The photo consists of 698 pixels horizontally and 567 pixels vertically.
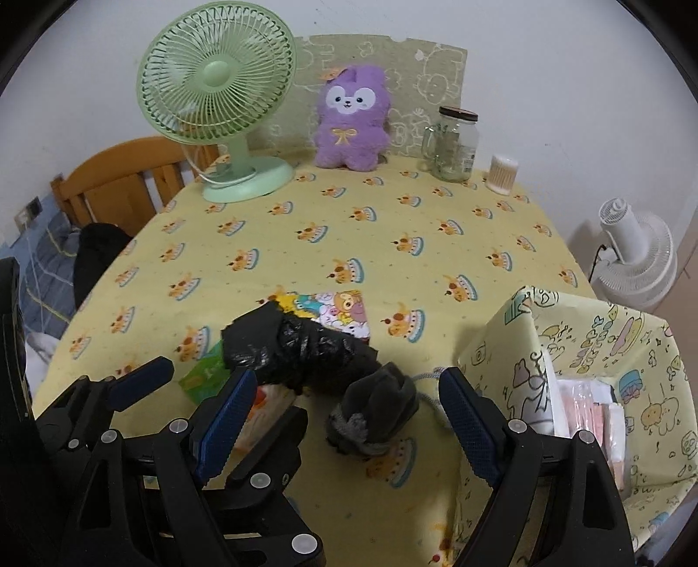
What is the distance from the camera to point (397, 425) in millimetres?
145

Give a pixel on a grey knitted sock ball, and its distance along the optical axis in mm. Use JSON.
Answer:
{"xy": [374, 418], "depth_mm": 132}

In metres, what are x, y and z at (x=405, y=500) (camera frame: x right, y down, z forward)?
(0.038, 0.129, 0.134)

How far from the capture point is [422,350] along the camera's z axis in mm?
212

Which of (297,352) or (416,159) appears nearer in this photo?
(297,352)

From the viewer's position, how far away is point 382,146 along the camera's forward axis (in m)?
0.431

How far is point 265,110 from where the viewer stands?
0.296 m

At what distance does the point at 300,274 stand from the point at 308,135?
0.418 metres

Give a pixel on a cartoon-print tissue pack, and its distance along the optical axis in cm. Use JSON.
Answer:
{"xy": [336, 309], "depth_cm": 20.8}

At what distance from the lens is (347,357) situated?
0.554 ft

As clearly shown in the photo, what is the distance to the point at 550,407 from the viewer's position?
0.254 ft

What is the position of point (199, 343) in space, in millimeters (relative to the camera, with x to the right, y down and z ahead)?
(-131, 40, 212)

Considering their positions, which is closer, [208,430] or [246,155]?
[208,430]

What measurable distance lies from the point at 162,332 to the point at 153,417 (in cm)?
8.9

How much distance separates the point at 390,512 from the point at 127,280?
14.93 inches

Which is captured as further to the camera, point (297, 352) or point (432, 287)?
point (432, 287)

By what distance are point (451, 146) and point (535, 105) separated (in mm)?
277

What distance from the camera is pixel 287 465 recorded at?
0.085 m

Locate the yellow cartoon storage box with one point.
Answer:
[611,374]

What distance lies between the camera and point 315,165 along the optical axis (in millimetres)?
472
